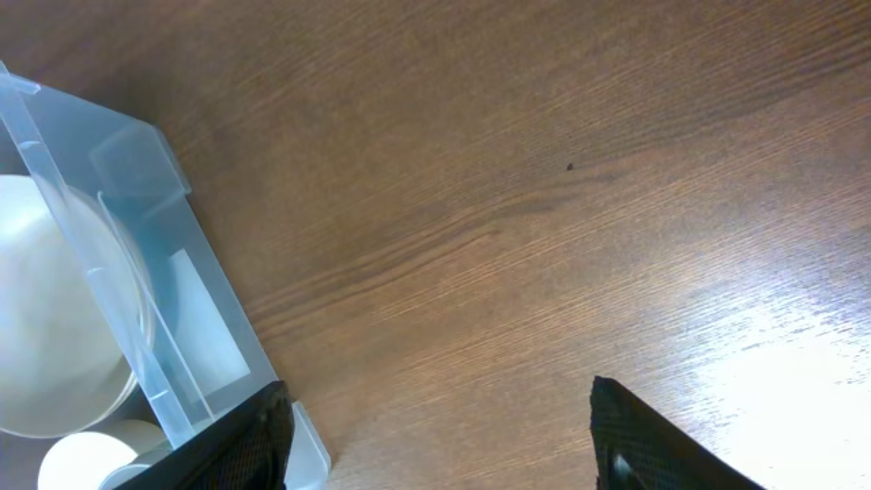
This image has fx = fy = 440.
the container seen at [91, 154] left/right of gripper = left
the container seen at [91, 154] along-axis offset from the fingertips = 0.219 m
